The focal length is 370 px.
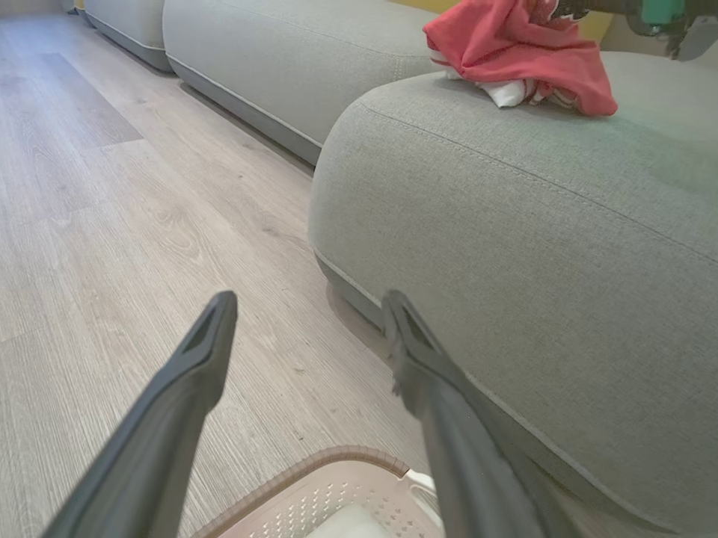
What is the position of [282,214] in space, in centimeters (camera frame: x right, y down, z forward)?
(-17.6, -12.4, 81.7)

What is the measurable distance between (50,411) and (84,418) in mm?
46

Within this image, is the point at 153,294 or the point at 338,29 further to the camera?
the point at 338,29

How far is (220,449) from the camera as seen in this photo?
1.420 ft

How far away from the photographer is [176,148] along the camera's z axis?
982 millimetres

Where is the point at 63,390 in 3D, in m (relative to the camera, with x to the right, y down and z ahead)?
(-0.392, 0.163, 0.442)

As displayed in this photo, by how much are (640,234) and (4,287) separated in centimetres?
84.8

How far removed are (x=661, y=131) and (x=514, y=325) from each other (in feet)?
0.826

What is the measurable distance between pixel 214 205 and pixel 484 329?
0.651 meters

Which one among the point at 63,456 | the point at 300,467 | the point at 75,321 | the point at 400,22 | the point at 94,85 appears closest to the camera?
the point at 300,467

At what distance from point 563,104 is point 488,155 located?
11.7 cm

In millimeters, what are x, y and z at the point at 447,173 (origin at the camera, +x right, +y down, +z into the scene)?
(88, -96, 375)

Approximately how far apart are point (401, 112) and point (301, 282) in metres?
0.357

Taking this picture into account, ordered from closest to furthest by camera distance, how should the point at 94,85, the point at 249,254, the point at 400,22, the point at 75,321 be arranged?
1. the point at 75,321
2. the point at 249,254
3. the point at 400,22
4. the point at 94,85

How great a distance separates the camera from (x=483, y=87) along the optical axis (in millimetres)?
408

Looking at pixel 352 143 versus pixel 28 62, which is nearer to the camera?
pixel 352 143

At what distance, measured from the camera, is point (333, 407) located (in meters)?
0.504

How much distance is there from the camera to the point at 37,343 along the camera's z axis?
0.480 m

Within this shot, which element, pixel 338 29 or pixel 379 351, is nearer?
pixel 379 351

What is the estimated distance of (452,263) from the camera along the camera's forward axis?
0.390 metres

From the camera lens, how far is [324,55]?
0.764 meters

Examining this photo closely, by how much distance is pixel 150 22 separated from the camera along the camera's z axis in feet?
4.280

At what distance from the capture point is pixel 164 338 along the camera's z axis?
0.528 metres
